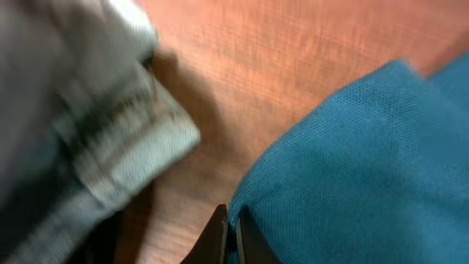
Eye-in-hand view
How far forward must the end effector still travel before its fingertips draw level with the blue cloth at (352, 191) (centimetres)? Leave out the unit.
2.3
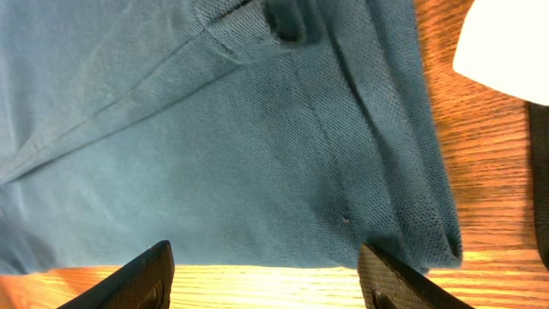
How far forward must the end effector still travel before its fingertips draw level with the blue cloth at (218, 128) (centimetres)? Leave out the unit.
5.7
